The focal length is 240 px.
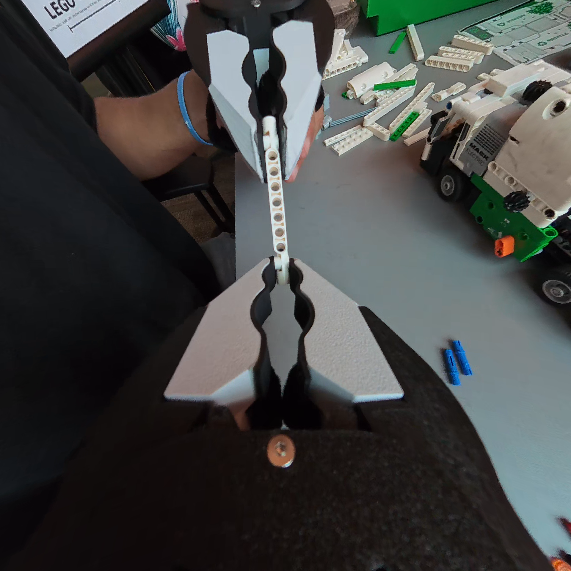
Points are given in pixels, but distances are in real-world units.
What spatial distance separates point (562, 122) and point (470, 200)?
7.4cm

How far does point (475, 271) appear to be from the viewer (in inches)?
7.75

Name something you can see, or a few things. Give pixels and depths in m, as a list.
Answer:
- green bin (401,12): 0.343 m
- grey table (371,247): 0.226 m
- long white holed beam (277,210): 0.125 m

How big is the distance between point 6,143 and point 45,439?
20.3 centimetres

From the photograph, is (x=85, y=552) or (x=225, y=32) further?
(x=225, y=32)

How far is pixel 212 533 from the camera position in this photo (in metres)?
0.040

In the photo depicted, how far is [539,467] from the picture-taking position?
14.2 cm

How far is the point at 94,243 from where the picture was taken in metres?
0.206

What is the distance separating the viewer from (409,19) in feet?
1.152

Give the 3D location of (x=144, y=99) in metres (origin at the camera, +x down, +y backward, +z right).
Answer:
(-0.223, -0.287, -0.169)

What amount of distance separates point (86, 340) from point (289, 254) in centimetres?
18.3

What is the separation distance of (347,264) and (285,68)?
0.147 metres

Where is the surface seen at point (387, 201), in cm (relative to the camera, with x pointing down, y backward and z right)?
(-8.5, -24.3, 10.3)

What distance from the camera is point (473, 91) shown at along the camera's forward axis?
0.584ft

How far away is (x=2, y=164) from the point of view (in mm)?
162

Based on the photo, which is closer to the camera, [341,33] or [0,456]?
[0,456]

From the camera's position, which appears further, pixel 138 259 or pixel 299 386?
pixel 138 259

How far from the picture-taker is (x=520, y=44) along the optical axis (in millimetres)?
293
